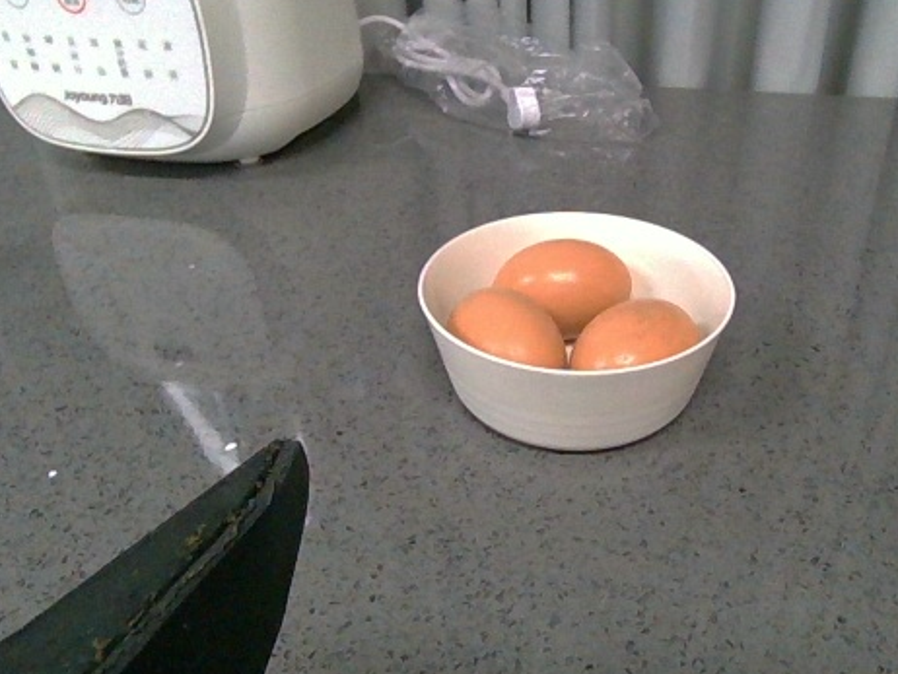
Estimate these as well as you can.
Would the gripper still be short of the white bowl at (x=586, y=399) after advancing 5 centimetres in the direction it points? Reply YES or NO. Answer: YES
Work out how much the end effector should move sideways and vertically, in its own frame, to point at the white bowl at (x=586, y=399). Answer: 0.5 centimetres to the right; 8.5 centimetres down
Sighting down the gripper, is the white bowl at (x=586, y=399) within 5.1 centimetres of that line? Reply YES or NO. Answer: NO
